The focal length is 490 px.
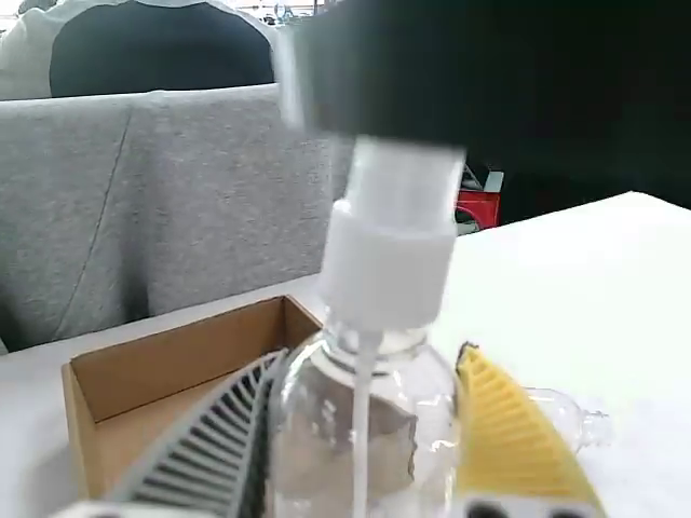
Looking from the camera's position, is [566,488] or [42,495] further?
[42,495]

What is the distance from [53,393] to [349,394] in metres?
0.35

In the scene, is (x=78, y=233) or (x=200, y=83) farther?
(x=200, y=83)

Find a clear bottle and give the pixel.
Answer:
(362, 442)

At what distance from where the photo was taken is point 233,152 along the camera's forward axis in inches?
16.41

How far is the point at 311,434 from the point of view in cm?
9.4

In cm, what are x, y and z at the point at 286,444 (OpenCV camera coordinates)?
(-1.2, 3.6, 9.6)

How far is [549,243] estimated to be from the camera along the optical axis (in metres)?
0.54

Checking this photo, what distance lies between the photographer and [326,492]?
0.307ft

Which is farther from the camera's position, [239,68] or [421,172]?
[239,68]

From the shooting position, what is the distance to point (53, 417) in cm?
33.5

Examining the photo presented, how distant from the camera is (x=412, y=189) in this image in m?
0.08

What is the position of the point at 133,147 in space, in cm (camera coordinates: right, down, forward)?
(-16.4, -8.8, 37.8)

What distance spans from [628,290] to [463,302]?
0.15 meters

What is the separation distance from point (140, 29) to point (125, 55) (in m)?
0.04

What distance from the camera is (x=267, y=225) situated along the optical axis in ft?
1.50

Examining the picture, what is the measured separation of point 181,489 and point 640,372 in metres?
0.35

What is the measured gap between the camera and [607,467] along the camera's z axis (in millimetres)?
266
